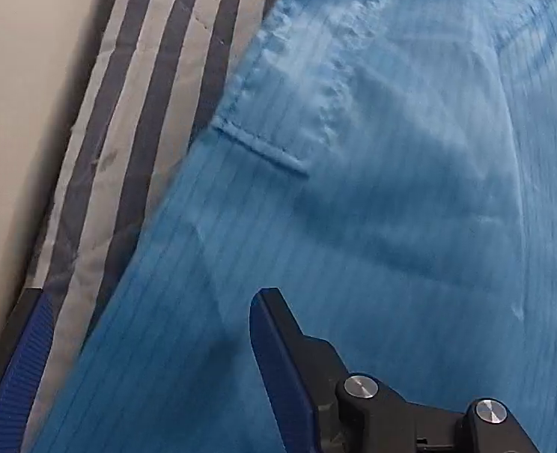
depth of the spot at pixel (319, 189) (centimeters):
15
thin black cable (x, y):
no thin black cable in view
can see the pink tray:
nope
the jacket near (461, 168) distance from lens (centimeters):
15
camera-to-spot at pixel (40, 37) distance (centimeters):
22
